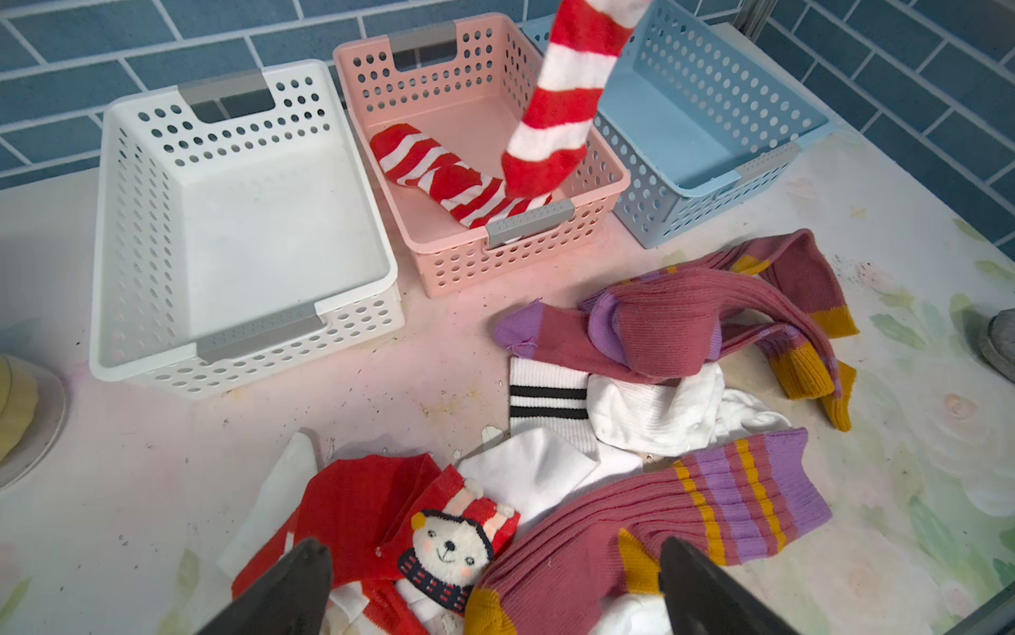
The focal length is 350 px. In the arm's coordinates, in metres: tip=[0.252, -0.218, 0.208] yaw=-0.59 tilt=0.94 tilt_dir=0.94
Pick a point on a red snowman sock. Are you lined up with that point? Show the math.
Red snowman sock: pixel (445, 544)
Where the gripper would land if it went straight down: (481, 537)
Gap right in the image ≈ -0.024 m
Gap up in the image ≈ -0.003 m
Image right, in the arm's axes = (cos(yaw), sin(yaw)) = (cos(-0.59), sin(-0.59)) = (0.831, -0.556)
Image up, in the arm's axes = (-sin(yaw), cos(yaw)) = (0.556, 0.831)
Move = gap right * image right + gap up * image up = -0.024 * (0.831, -0.556) + (-0.003) * (0.556, 0.831) = (-0.022, 0.011) m
Goal = tip + move = (0.252, -0.218) + (-0.022, 0.011) = (0.230, -0.207) m
Length of the move = sqrt((-0.022)^2 + 0.011^2) = 0.025 m
Lined up (within 0.02 m)? 0.025 >= 0.02, so no
